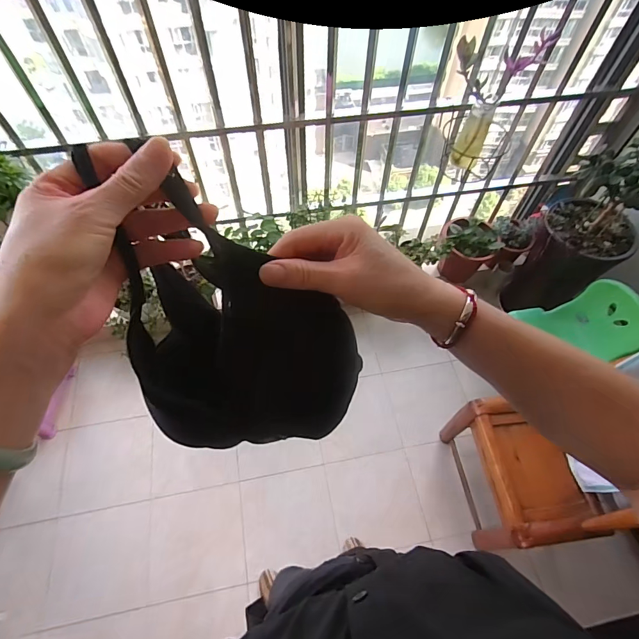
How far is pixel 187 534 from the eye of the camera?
49.58 inches

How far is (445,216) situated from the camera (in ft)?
4.971

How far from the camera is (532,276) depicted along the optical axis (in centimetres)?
143.2

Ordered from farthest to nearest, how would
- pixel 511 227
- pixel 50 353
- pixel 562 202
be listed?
pixel 511 227, pixel 562 202, pixel 50 353

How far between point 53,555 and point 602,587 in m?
1.653

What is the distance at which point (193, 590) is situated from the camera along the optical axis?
1.190 meters

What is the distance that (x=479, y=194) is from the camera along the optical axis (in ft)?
4.822

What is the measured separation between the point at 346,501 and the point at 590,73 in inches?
58.74

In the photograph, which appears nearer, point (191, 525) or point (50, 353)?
point (50, 353)

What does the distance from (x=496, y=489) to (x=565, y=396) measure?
37.43 inches

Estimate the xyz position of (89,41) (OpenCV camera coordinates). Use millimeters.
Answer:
(-489, -591, 817)

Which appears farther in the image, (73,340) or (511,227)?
(511,227)

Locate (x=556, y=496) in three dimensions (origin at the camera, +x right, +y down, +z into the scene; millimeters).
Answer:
(609, 456, 987)

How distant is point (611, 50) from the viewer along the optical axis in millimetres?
1080

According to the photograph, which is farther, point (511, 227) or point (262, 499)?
point (511, 227)

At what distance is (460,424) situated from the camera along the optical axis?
48.56 inches

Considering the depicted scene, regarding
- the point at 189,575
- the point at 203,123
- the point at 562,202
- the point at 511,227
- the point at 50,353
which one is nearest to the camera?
the point at 50,353

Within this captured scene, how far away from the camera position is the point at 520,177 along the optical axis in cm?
143.7

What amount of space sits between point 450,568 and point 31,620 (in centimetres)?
141.1

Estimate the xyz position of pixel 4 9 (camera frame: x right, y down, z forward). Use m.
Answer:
(-0.804, -0.793, 0.980)

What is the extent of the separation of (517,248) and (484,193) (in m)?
0.280

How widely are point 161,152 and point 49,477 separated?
5.088ft

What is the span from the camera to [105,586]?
1188mm
